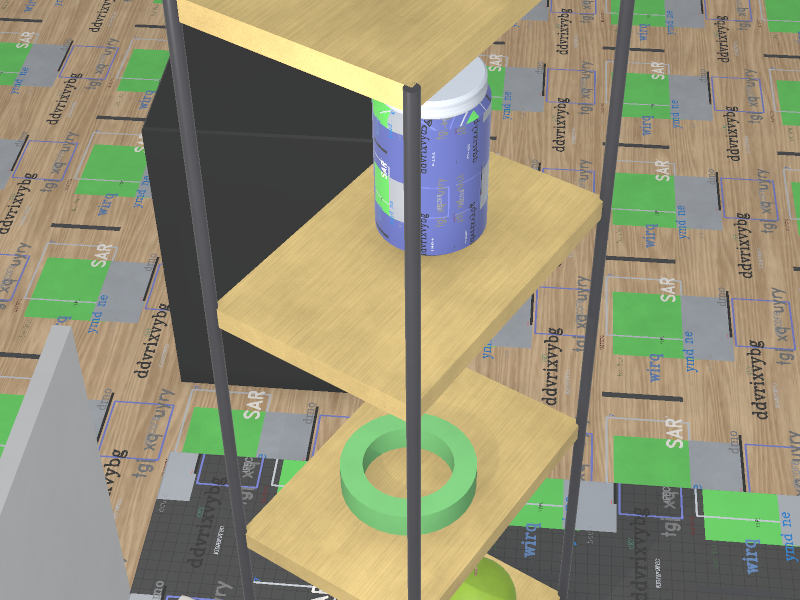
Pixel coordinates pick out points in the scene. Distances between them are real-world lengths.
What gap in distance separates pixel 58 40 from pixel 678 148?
5.189 feet

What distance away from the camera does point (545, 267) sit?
3.510 feet

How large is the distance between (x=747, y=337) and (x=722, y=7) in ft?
4.035

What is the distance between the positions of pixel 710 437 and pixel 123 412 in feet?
3.643

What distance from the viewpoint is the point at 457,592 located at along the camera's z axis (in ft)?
4.545

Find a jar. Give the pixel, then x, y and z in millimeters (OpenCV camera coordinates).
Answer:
[442, 164], at (29, -92, 1010)

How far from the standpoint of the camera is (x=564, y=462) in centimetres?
273.4

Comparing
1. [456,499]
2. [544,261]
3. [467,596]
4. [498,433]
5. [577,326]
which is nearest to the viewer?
[544,261]

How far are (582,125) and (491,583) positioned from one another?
2.235 m

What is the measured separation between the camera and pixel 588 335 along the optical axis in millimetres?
1215

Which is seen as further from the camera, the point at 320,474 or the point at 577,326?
the point at 577,326

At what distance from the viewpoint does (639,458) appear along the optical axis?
2.739 meters

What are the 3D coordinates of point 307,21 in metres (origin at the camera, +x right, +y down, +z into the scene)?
(-0.052, -0.158, 0.843)

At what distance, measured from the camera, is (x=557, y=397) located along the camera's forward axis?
2854 millimetres

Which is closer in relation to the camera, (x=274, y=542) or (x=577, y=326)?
(x=274, y=542)

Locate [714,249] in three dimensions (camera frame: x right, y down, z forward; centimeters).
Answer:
(67.0, -10.8, 316.4)

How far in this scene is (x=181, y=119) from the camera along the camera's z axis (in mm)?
922

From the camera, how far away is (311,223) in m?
1.102
